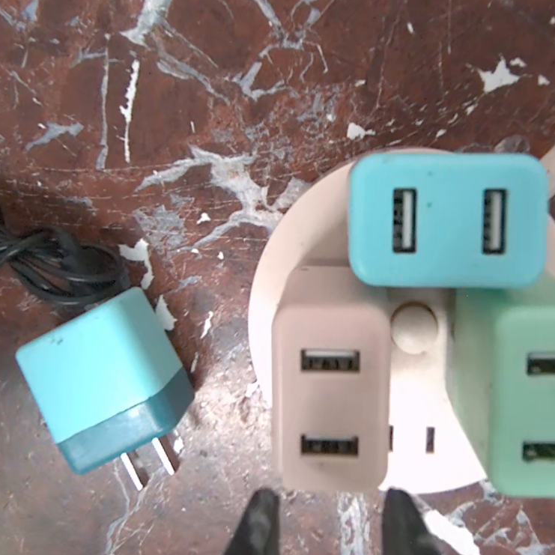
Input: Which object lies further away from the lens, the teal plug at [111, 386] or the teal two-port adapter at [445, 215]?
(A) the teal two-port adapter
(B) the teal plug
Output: B
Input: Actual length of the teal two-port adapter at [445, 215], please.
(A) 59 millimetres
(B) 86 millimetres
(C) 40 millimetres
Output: C
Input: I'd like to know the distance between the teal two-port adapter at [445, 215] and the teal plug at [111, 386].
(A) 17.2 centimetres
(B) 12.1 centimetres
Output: B
